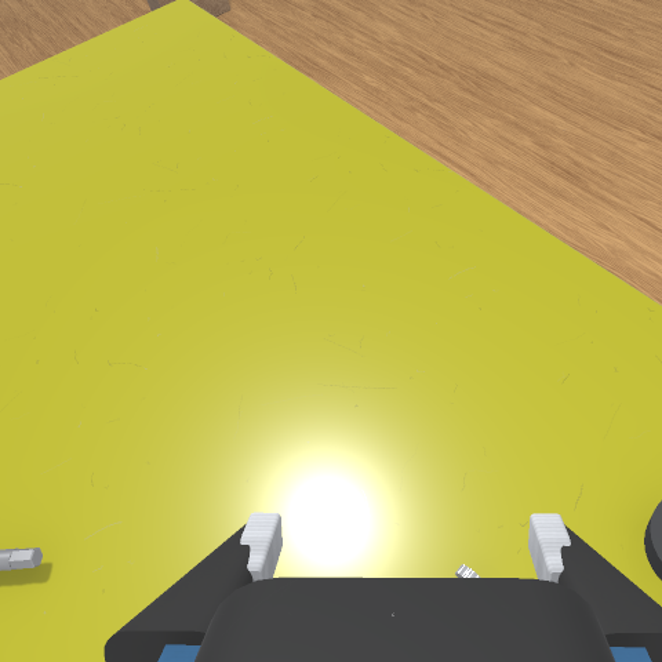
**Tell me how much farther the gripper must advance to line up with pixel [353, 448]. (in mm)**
136 mm

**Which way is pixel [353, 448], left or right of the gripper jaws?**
left

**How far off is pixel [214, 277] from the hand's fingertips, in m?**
0.266 m

